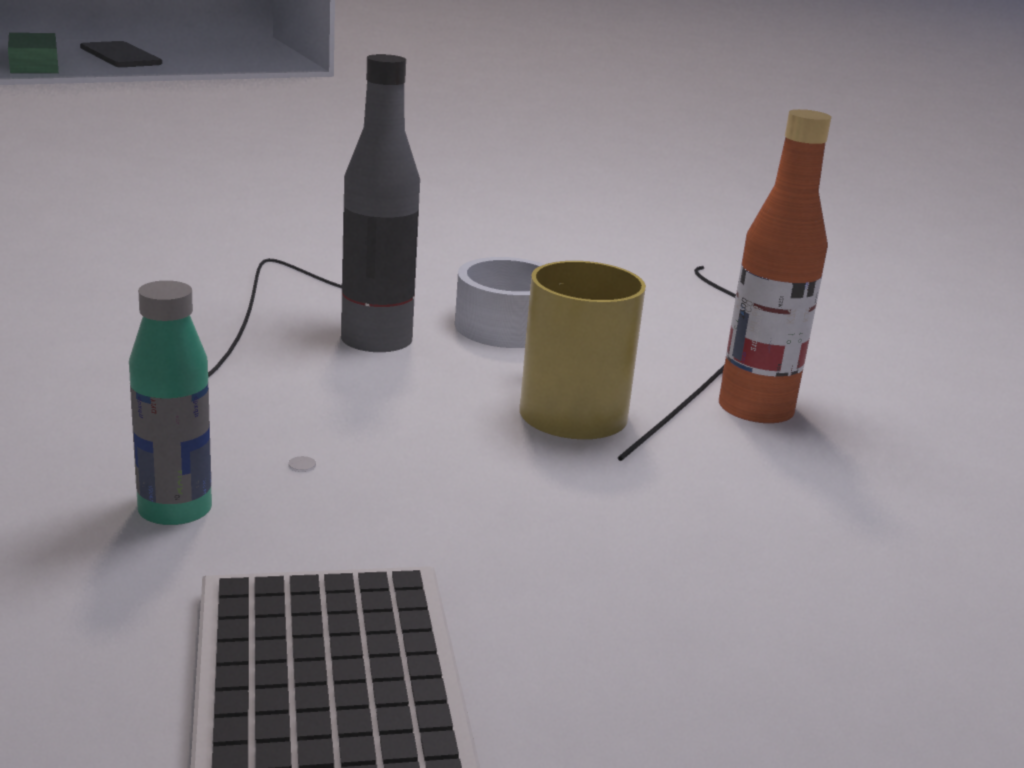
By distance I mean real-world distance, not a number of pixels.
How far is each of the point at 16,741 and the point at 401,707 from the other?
18.0 centimetres

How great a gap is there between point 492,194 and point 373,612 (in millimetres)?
840

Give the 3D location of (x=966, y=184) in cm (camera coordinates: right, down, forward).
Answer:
(60.7, -26.6, 164.0)

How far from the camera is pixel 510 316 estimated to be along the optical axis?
3.342 feet

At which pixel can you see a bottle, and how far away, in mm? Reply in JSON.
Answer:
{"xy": [380, 218], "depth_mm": 953}

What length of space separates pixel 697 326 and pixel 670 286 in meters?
0.099

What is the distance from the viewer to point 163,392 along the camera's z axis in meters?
0.710

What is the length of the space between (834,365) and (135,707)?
2.192ft

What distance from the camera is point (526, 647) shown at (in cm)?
66.8

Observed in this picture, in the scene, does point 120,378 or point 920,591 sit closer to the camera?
point 920,591

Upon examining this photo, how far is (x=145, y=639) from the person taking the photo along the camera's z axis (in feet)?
2.128

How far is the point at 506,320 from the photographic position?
1.020 metres

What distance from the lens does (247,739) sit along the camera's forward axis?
1.848 feet

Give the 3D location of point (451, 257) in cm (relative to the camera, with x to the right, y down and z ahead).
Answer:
(-6.0, -12.6, 122.1)

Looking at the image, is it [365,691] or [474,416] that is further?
[474,416]

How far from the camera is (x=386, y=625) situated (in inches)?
25.52

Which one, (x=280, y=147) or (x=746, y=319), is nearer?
(x=746, y=319)

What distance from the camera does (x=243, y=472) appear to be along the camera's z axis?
81.2 centimetres
